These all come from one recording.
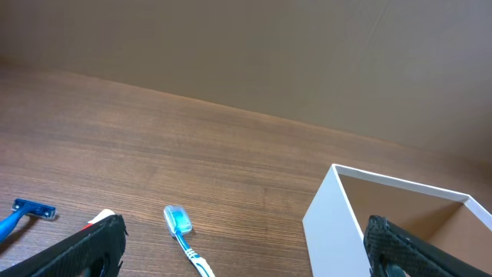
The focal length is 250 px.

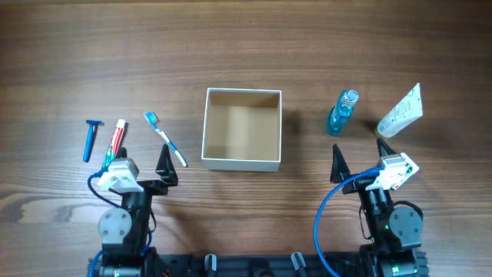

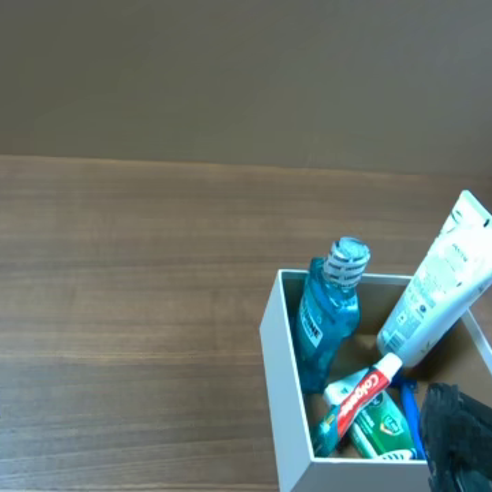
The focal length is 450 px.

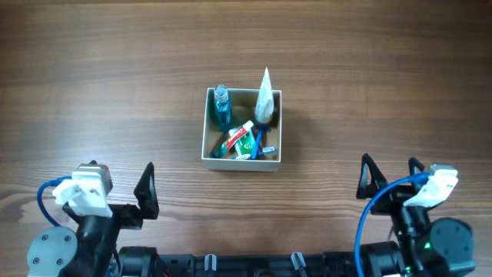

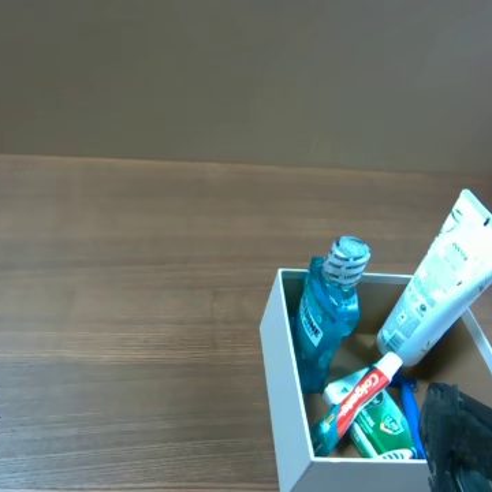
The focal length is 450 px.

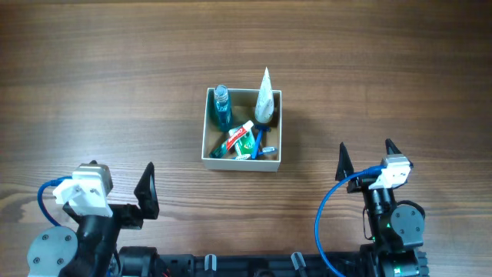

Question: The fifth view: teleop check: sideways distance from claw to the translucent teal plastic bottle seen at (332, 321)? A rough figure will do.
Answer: right by 10cm

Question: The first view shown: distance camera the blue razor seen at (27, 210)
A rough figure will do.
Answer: 25cm

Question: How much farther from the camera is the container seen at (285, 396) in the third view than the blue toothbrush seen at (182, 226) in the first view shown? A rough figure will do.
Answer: 10cm

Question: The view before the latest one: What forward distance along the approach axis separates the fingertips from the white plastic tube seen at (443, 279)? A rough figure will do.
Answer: 27cm

